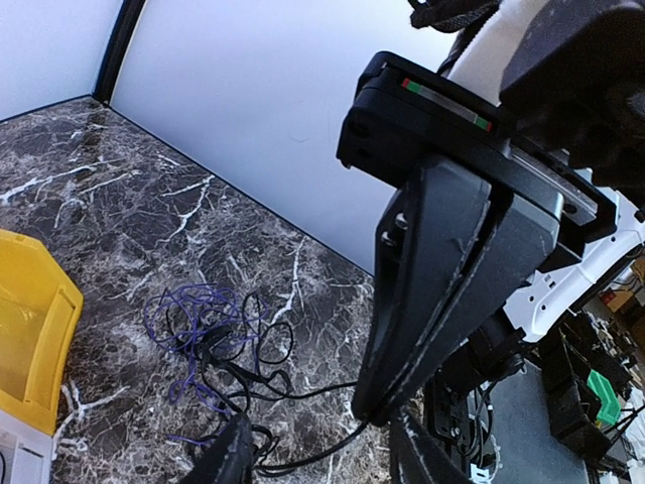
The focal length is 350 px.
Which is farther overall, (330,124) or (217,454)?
(330,124)

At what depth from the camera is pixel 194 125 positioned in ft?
1.870

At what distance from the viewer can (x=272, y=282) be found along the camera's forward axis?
1.385ft

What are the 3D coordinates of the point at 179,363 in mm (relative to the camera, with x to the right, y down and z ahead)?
(-119, 106, 279)

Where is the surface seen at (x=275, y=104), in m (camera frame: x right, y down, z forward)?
(-0.062, -0.223, 0.523)

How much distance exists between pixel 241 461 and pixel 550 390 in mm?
760

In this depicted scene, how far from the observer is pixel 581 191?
9.0 cm

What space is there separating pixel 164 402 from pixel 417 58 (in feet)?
1.723

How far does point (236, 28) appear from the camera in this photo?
473 mm

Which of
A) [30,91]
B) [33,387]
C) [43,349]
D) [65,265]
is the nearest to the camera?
[33,387]

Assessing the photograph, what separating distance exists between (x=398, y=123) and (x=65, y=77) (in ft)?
2.068

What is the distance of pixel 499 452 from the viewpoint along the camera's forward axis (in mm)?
386

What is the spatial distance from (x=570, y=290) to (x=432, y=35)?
0.387 m

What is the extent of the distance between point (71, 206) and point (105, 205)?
4.3 centimetres

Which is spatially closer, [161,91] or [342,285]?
[342,285]

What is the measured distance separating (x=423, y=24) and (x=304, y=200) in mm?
474

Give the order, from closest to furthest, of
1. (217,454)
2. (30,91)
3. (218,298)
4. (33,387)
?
(217,454) → (33,387) → (218,298) → (30,91)

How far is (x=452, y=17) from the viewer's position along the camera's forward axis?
0.116 meters

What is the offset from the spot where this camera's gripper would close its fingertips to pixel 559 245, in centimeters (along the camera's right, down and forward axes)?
(8.5, -5.3, 1.0)

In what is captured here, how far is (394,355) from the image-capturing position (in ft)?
0.295

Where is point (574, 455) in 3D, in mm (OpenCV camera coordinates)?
(534, 433, 471)

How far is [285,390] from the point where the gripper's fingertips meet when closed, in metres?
0.244

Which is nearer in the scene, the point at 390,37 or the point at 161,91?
the point at 390,37

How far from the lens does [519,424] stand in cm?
45.9

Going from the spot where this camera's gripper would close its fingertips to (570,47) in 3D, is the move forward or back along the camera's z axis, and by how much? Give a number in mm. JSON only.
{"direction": "back", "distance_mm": 59}

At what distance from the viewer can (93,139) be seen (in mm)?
421

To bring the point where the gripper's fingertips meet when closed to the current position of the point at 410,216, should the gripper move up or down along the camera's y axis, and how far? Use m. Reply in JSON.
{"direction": "up", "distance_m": 0.061}
